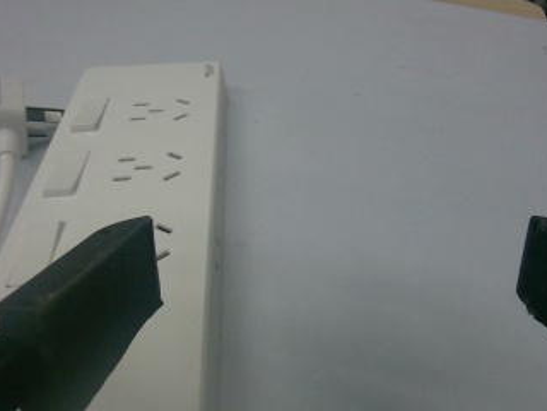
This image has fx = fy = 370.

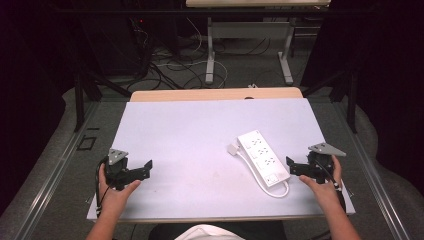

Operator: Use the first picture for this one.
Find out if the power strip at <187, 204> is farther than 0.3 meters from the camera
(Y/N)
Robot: N.
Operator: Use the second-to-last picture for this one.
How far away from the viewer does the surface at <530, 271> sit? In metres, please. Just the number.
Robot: 0.079
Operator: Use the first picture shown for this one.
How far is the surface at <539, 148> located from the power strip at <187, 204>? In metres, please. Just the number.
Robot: 0.216
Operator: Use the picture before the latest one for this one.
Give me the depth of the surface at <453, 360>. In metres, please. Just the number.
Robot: 0.147
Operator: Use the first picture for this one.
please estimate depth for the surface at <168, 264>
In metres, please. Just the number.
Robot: 0.152
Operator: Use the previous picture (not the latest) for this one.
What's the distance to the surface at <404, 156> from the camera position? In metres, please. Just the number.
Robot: 0.221
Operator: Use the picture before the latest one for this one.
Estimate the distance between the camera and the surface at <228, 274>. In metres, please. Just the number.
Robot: 0.176
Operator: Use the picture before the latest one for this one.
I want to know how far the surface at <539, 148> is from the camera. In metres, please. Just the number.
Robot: 0.222
